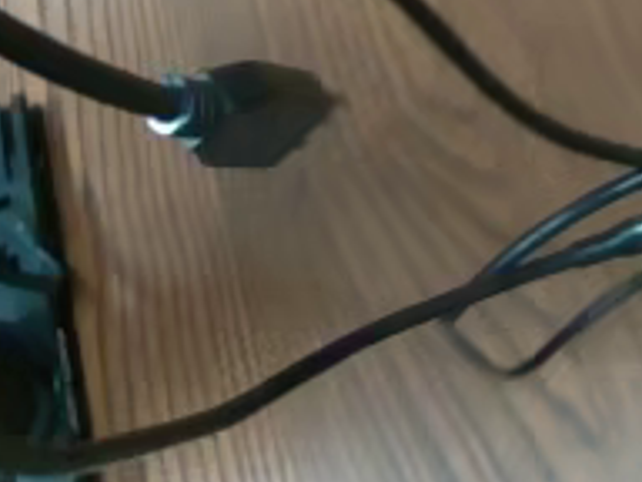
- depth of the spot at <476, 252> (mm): 447
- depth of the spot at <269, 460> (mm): 453
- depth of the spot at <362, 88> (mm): 489
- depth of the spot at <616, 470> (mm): 404
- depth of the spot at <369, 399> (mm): 446
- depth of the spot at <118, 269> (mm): 509
